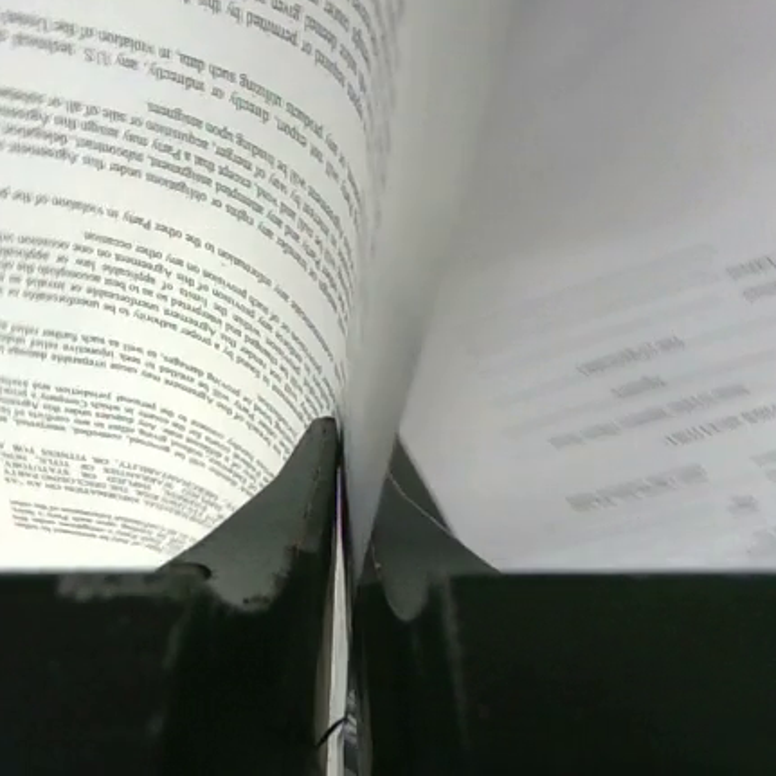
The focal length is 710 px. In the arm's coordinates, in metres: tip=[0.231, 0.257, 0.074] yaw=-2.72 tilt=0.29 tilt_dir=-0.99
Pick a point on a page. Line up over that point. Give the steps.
Page: pixel (665, 378)
Where the gripper would land: (345, 306)
Gap right in the picture ~ 0.096 m
Gap up in the picture ~ -0.027 m
Picture right, in the arm's axes = (cos(yaw), sin(yaw)) = (cos(-2.72), sin(-2.72)) = (-0.912, -0.409)
Picture up, in the arm's axes = (-sin(yaw), cos(yaw)) = (0.409, -0.912)
Move = gap right * picture right + gap up * picture up = 0.096 * (-0.912, -0.409) + (-0.027) * (0.409, -0.912) = (-0.099, -0.015) m
New position = tip + move = (0.231, 0.257) + (-0.099, -0.015) = (0.132, 0.242) m
Length of the move = sqrt((-0.099)**2 + (-0.015)**2) = 0.100 m
Lined up already (within 0.02 m)? 0.100 >= 0.02, so no
